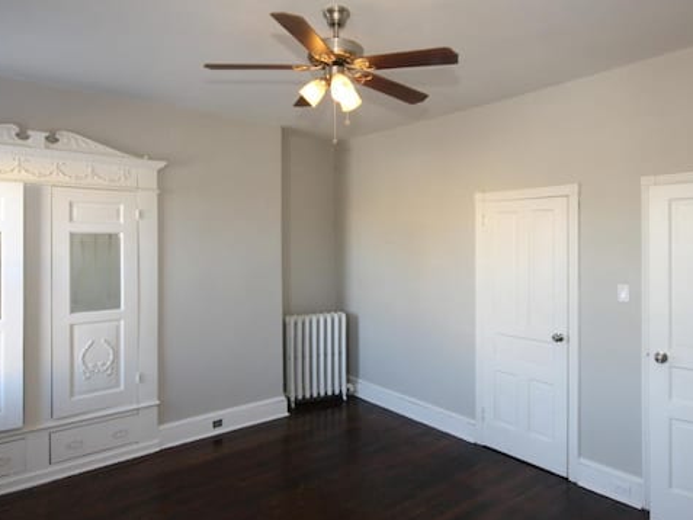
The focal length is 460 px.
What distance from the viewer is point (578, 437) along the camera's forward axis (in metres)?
3.18

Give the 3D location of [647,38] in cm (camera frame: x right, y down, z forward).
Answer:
(165, -121, 265)

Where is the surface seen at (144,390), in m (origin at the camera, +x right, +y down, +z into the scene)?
(-1.64, 1.06, 3.63)

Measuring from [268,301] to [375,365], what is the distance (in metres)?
1.36

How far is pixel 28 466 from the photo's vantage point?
3.06 m

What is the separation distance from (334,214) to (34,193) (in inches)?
117

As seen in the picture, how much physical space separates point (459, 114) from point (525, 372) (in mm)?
2214

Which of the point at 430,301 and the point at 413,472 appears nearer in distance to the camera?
the point at 413,472

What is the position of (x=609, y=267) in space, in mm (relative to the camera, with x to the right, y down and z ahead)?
(1734, 61, 3079)

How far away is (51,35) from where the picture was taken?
2.57 meters

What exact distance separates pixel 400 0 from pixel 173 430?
351cm

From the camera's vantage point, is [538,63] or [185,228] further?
[185,228]

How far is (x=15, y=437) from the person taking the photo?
3.03 metres

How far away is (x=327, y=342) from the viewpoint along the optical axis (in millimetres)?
4850

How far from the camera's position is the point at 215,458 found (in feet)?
11.6

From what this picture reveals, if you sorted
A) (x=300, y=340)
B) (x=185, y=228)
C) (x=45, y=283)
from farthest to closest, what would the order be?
(x=300, y=340), (x=185, y=228), (x=45, y=283)

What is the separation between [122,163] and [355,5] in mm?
2201

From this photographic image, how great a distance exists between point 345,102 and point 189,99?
2.08m

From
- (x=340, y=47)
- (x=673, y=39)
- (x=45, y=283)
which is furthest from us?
(x=45, y=283)

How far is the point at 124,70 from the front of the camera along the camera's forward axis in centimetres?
308

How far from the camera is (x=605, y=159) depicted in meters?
3.12

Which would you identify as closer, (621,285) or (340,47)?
(340,47)

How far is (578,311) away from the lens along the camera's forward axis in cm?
323
